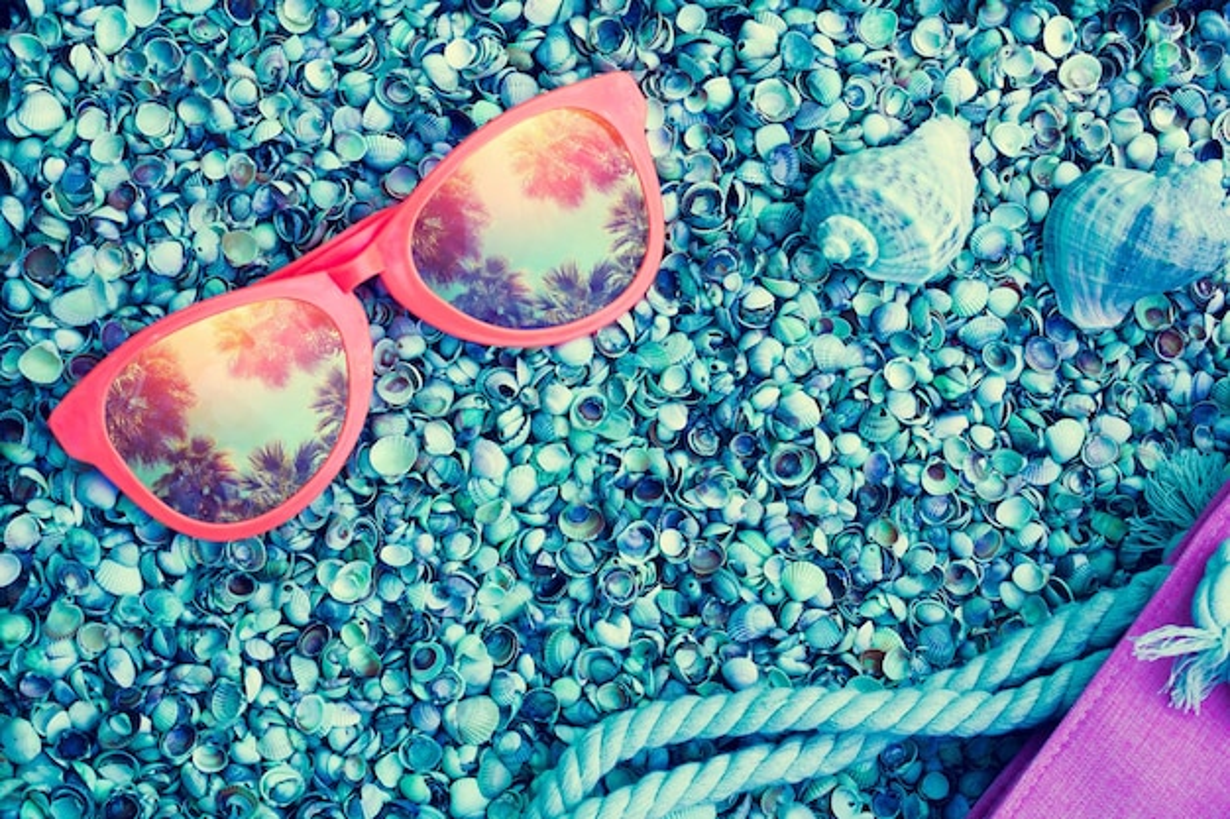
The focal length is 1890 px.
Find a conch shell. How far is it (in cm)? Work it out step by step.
Position in the image: (896, 205)
Edges: (820, 248), (971, 163)
Size in the image = √((971 - 820)² + (248 - 163)²) = 173 px
Actual size ≈ 3.8 cm
Distance = focal length · actual size / size in the image = 1890 · 3.8 / 173 = 41.5 cm
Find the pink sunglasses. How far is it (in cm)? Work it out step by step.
Position in the image: (309, 334)
Edges: (109, 476), (645, 152)
Size in the image = √((645 - 109)² + (476 - 152)²) = 626 px
Actual size ≈ 13.2 cm
Distance = focal length · actual size / size in the image = 1890 · 13.2 / 626 = 39.9 cm
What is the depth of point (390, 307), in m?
0.414
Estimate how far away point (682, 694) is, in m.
0.417
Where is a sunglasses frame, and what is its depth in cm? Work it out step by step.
Position in the image: (348, 311)
Edges: (101, 470), (643, 140)
Size in the image = √((643 - 101)² + (470 - 140)²) = 635 px
Actual size ≈ 13.3 cm
Distance = focal length · actual size / size in the image = 1890 · 13.3 / 635 = 39.6 cm
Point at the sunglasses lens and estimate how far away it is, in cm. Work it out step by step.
Position in the image: (232, 409)
Edges: (130, 468), (340, 344)
Size in the image = √((340 - 130)² + (468 - 344)²) = 244 px
Actual size ≈ 5.1 cm
Distance = focal length · actual size / size in the image = 1890 · 5.1 / 244 = 39.5 cm
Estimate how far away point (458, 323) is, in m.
0.404
